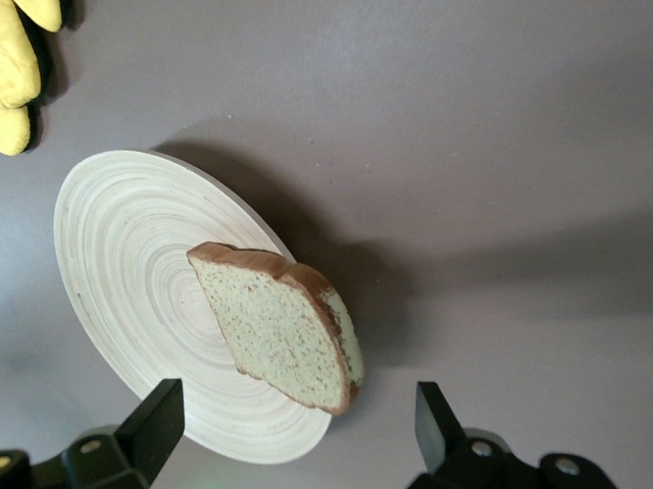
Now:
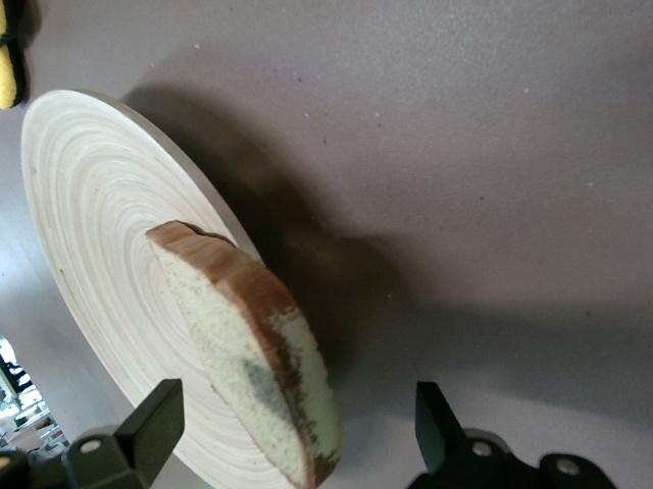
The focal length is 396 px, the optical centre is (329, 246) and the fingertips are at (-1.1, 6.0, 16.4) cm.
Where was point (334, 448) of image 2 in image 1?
[359, 377]
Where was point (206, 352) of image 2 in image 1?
[242, 339]
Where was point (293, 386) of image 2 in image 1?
[337, 335]
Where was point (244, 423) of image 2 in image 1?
[279, 385]
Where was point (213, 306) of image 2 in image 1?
[270, 295]
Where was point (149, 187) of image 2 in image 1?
[185, 218]
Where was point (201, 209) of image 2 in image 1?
[242, 231]
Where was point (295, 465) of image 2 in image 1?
[333, 393]
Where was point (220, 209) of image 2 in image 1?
[265, 230]
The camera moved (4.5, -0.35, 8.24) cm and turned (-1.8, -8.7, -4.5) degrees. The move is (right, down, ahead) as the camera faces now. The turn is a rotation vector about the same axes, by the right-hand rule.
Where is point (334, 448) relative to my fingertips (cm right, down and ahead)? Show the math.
Match in image 1: (359, 377)
Lens distortion: small
Without the rotation = (359, 377) rotated by (1.8, 8.7, 4.5) degrees = (410, 370)
Shift in y = 370 - 448 = -78 px
Pixels from centre = 370 - 246 = 124 px
Depth = (focal length * move down - pixels from centre * move ahead) / shift = (396 * (-0.35) - 124 * 8.24) / (-78) = (-138.6 - 1021.76) / (-78) = -1160.36 / (-78) = 14.9 cm
Right of the camera = (x - centre x) * depth / focal length = (334 - 329) * 14.9 / 396 = 0.2 cm
Down from the camera = (y - centre y) * depth / focal length = (448 - 246) * 14.9 / 396 = 7.6 cm
Offset = (right, down, depth) - fingertips = (0.2, 7.6, 14.9) - (-1.1, 6.0, 16.4) = (1.3, 1.6, -1.5) cm
Would closing now pinch that exact spot? maybe
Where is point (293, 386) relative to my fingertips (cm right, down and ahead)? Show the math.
Match in image 1: (337, 335)
Lens distortion: small
Without the rotation = (337, 335) rotated by (1.8, 8.7, 4.5) degrees = (391, 326)
Shift in x = 391 - 293 = 98 px
Pixels from centre = 391 - 329 = 62 px
Depth = (focal length * move right - pixels from centre * move ahead) / shift = (396 * 4.5 - 62 * 8.24) / 98 = (1782 - 510.88) / 98 = 1271.12 / 98 = 13.0 cm
Right of the camera = (x - centre x) * depth / focal length = (293 - 329) * 13.0 / 396 = -1.2 cm
Down from the camera = (y - centre y) * depth / focal length = (386 - 246) * 13.0 / 396 = 4.6 cm
Offset = (right, down, depth) - fingertips = (-1.2, 4.6, 13.0) - (-1.1, 6.0, 16.4) = (-0.1, -1.4, -3.4) cm
Would closing now pinch that exact spot? maybe
